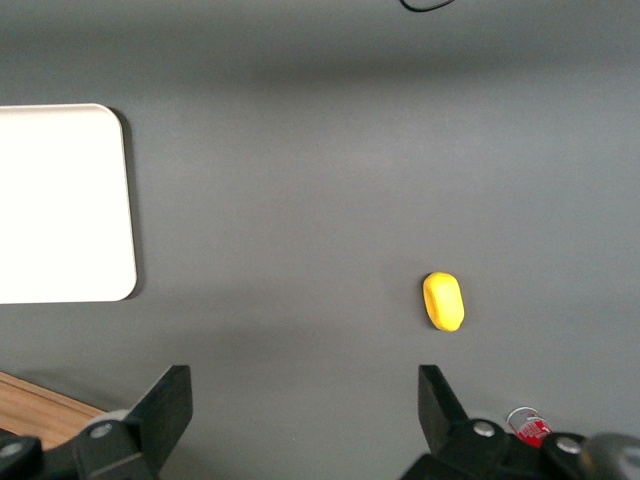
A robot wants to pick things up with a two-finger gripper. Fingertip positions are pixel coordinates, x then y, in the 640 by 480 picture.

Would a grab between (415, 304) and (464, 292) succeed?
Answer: Yes

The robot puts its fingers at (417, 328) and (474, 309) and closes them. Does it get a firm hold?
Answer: Yes

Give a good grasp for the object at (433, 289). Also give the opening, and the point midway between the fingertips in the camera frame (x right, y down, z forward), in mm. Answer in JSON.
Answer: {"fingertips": [[417, 305], [462, 293]], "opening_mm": 66, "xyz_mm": [162, 83, 541]}

